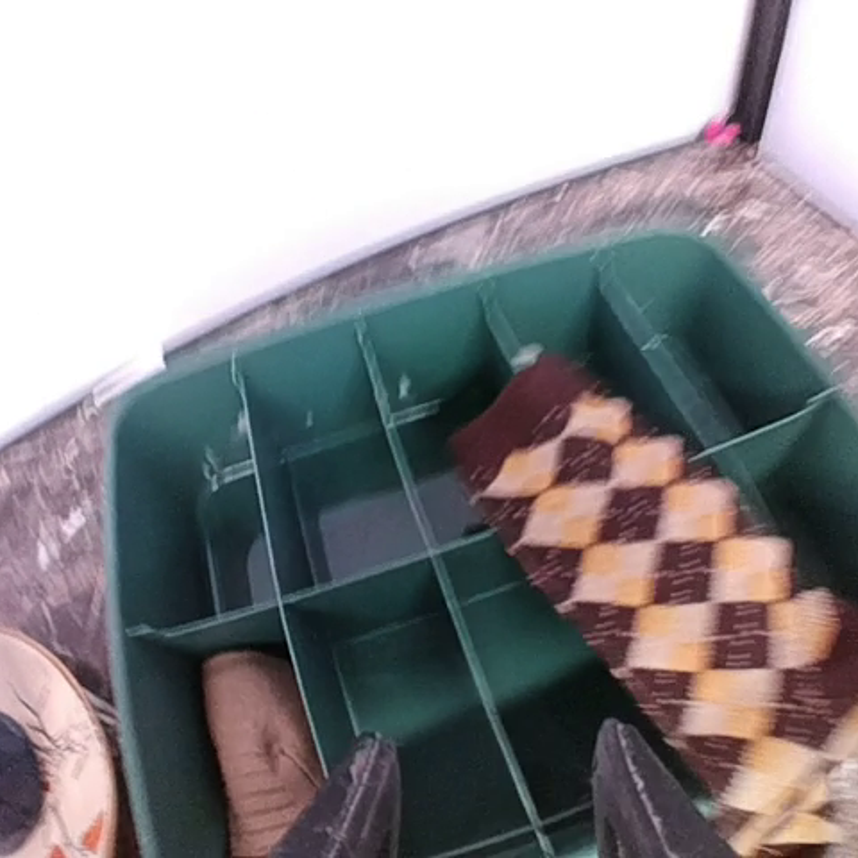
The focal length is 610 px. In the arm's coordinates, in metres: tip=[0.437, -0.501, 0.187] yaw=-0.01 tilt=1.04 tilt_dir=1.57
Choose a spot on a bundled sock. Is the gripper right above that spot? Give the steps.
Bundled sock: at (773, 680)
Going straight down, the gripper lands at: (505, 793)
Offset right in the image ≈ 0.086 m
Offset up in the image ≈ 0.024 m
Image right, in the arm's axes = (cos(yaw), sin(yaw)) = (cos(-0.01), sin(-0.01)) = (1.000, -0.010)
Image up, in the arm's axes = (-sin(yaw), cos(yaw)) = (0.010, 1.000)
Move = offset right × image right + offset up × image up = 0.086 × (1.000, -0.010) + 0.024 × (0.010, 1.000) = (0.086, 0.023) m
Goal = tip + move = (0.437, -0.501) + (0.086, 0.023) = (0.523, -0.478) m
Length of the move = √(0.086² + 0.023²) = 0.089 m
Lined up (within 0.02 m)? 0.089 ≥ 0.02, so no
